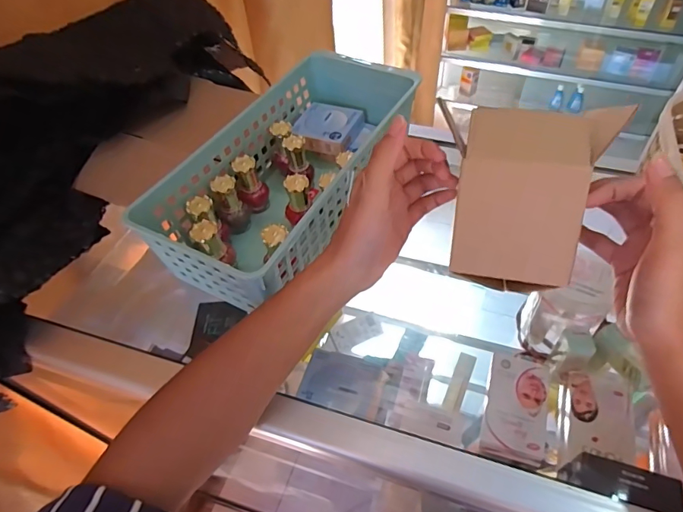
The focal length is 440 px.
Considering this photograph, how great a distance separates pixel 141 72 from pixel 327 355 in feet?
1.19

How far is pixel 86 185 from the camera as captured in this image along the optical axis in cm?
47.3

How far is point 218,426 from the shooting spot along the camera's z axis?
30.0 cm

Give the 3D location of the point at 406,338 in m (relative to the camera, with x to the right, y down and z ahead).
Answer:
(0.126, 0.156, 0.820)

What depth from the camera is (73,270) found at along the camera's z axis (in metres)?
0.73

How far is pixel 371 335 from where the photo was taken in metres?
0.84

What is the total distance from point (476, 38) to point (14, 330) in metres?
1.72

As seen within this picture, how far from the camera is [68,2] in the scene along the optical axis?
1.819ft

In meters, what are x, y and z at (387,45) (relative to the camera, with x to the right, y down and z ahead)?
(0.137, -0.618, 1.272)

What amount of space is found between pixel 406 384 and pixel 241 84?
0.54 meters

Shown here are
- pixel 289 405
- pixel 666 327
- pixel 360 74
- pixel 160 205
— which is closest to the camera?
pixel 666 327

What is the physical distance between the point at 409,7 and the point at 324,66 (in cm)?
86.8

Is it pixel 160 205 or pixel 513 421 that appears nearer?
pixel 160 205

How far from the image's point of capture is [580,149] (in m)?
0.26

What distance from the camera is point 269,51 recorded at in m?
0.75

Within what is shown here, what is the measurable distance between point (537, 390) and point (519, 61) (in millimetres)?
1433

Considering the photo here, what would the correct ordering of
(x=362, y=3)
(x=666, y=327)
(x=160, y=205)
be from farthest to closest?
(x=362, y=3)
(x=160, y=205)
(x=666, y=327)

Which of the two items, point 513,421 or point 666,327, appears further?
point 513,421

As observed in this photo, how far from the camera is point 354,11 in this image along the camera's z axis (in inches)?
69.83

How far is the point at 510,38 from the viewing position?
61.05 inches

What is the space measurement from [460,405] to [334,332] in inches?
10.31

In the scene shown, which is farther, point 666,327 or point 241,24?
point 241,24

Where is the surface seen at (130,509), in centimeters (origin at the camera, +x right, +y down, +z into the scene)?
(-12.5, 15.1, 27.1)
